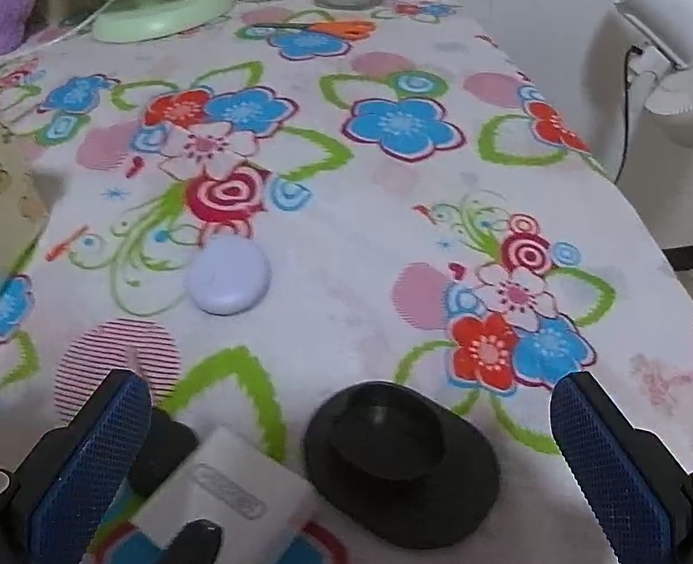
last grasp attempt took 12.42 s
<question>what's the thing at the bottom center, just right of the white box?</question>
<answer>black oval object with round raised cup</answer>
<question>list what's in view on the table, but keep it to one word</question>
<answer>puck, scissors, box</answer>
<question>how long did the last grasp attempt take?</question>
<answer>12.42 s</answer>
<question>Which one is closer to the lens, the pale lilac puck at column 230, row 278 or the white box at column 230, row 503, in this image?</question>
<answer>white box</answer>
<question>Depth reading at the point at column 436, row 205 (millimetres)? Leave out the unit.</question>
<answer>269</answer>
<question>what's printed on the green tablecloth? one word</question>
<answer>Flowers, but the tablecloth is white</answer>
